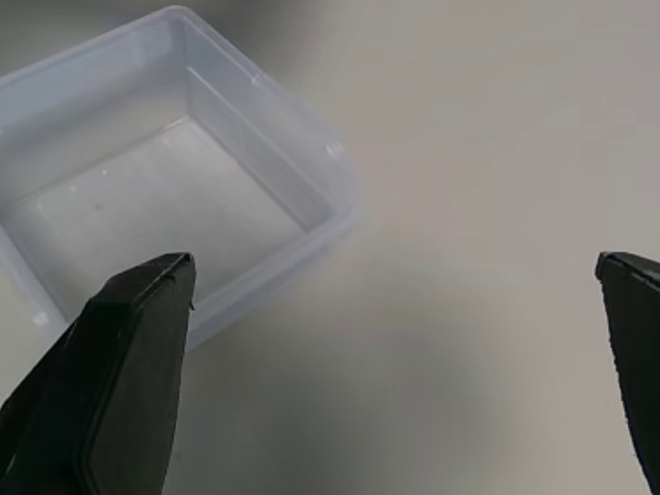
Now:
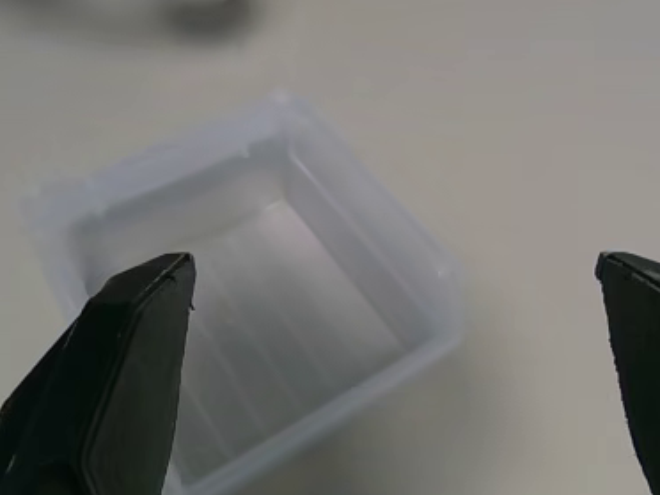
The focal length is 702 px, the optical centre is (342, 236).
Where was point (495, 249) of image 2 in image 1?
[389, 139]
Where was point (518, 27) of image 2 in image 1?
out of view
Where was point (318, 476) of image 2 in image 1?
[225, 350]
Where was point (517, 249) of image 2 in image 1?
[409, 138]
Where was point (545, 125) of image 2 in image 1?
[436, 26]
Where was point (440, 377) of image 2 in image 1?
[339, 255]
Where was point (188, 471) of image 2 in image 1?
hidden
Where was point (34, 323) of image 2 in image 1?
out of view
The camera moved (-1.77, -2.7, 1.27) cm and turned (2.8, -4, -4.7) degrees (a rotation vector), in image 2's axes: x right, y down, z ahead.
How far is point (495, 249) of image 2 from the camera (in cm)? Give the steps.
Same point in image 1: (389, 139)
Lens distortion: small
Without the rotation = (389, 139) rotated by (-2.8, 4, 4.7) degrees = (445, 179)
Shift in y = 179 - 249 = -70 px
Pixels from centre = 179 - 236 = -57 px
Depth = (focal length × move down - pixels from centre × move ahead) / shift = (702 × (-2.7) - (-57) × 1.27) / (-70) = (-1895.4 - (-72.39)) / (-70) = -1823.01 / (-70) = 26.0 cm
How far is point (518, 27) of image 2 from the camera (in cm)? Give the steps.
Same point in image 1: out of view, so can't triangulate
Depth by eye ≈ 36.3 cm
